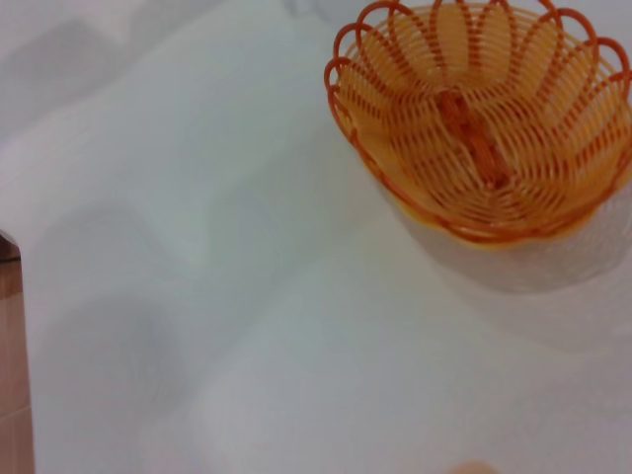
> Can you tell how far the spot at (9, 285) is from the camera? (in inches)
About 59.2 in.
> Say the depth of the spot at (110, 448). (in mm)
About 277 mm.
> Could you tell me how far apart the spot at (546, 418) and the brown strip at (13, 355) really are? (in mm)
About 1368 mm.
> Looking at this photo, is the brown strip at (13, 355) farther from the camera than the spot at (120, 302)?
Yes.
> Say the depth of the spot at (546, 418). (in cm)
About 25.4 cm.
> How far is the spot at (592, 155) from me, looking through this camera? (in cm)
About 28.6 cm.
